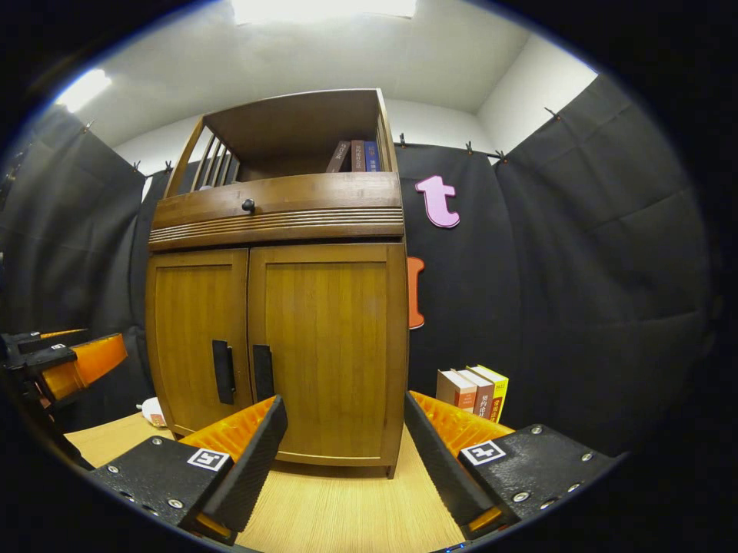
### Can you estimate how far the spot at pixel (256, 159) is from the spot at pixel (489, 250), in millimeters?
The distance is about 1125 millimeters.

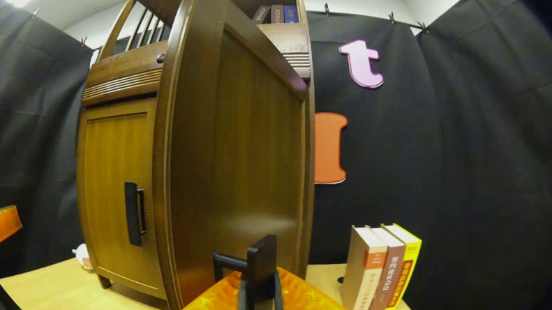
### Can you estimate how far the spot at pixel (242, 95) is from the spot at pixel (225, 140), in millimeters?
The distance is about 54 millimeters.

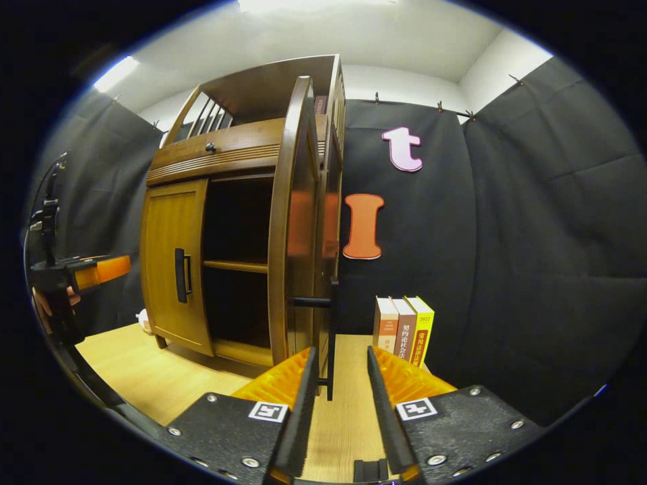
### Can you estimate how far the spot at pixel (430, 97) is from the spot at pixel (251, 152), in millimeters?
The distance is about 1279 millimeters.

